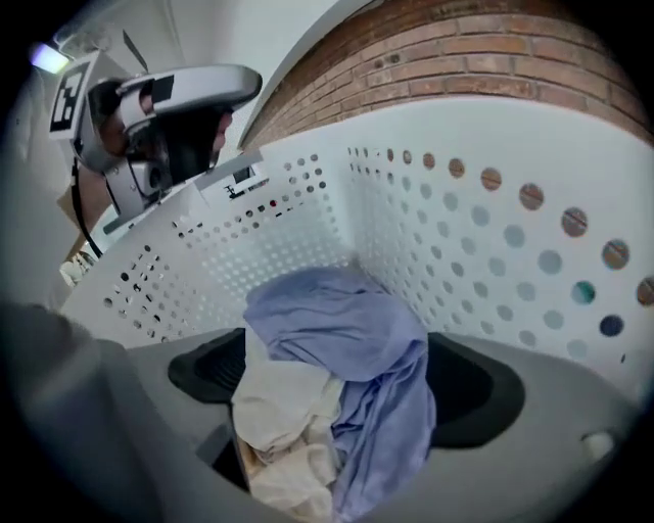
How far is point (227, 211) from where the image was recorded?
0.512 ft

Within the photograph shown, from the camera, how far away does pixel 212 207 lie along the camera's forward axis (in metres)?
0.146

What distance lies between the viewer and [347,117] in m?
0.575

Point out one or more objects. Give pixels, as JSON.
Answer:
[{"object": "blue cloth", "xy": [337, 326]}, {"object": "basket", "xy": [489, 235]}]

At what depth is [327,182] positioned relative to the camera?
0.581ft

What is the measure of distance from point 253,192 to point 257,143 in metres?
2.580

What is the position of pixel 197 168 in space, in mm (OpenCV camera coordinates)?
(-129, -88, 111)

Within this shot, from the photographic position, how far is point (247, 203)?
0.527ft

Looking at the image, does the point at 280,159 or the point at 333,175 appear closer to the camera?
the point at 280,159

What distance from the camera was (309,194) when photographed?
18.0 centimetres

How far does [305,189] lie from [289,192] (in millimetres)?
19

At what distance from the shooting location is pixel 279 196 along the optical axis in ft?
0.554

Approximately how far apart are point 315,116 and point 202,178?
958 millimetres

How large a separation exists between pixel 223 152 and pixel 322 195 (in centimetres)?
432.8

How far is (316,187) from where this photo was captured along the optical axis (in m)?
0.177

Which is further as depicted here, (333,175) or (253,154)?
(333,175)

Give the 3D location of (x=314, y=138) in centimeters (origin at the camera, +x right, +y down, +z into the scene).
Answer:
(-1.7, -12.9, 14.2)
